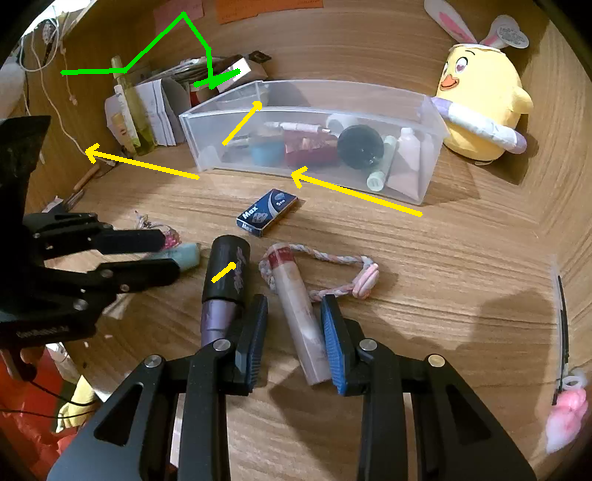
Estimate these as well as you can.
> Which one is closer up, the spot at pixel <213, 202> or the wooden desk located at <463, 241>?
The wooden desk located at <463, 241>.
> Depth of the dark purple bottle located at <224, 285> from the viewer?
11.8 centimeters.
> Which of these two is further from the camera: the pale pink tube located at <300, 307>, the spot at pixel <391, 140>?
The spot at pixel <391, 140>.
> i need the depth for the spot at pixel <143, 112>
30.4 centimeters.
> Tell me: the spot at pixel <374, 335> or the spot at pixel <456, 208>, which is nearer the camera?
The spot at pixel <374, 335>.
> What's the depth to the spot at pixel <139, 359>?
11.2 centimeters.
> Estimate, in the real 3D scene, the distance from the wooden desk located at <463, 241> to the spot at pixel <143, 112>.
50.7 centimeters.
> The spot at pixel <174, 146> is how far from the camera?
34.2 centimeters.
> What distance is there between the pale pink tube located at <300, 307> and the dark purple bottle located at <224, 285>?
4.2 centimeters.
